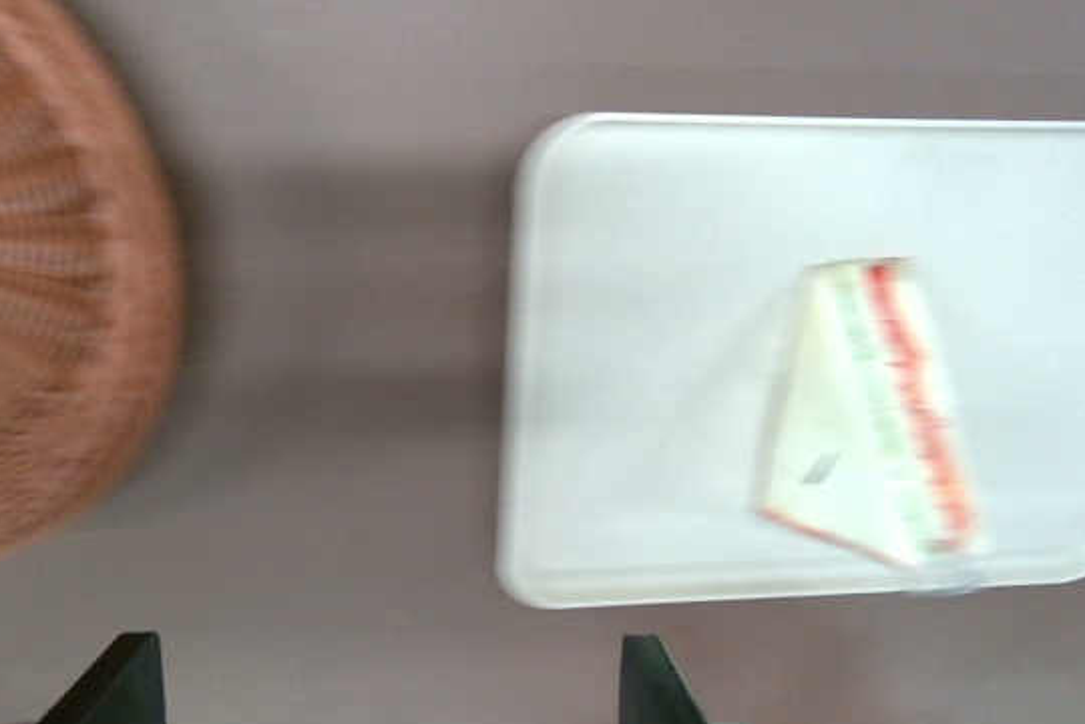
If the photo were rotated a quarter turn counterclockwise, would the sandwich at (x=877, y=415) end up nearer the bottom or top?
Top
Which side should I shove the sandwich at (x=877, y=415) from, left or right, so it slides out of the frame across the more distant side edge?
Right
